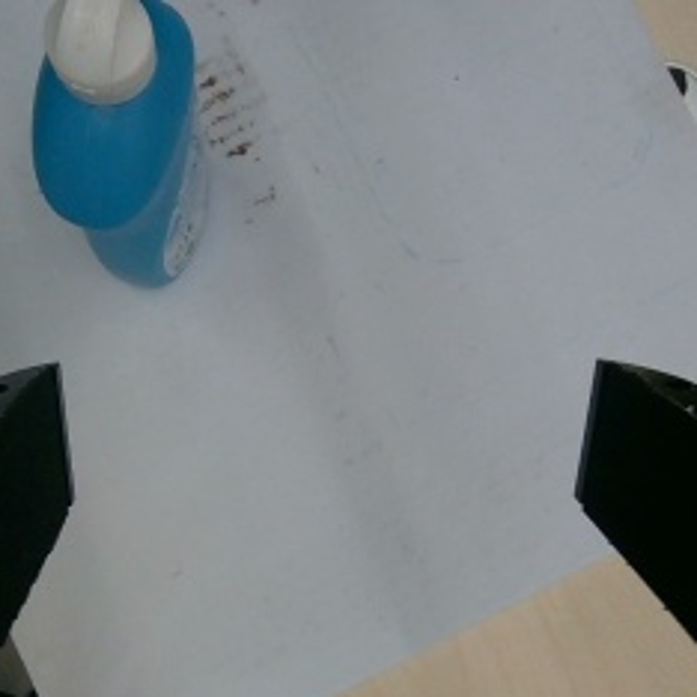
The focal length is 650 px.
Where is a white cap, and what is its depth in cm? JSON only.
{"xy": [99, 37], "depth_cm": 19.1}
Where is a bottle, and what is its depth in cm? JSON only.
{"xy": [117, 162], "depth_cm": 22.1}
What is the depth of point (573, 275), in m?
0.39
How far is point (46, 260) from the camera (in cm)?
38.1
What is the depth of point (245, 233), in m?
0.39
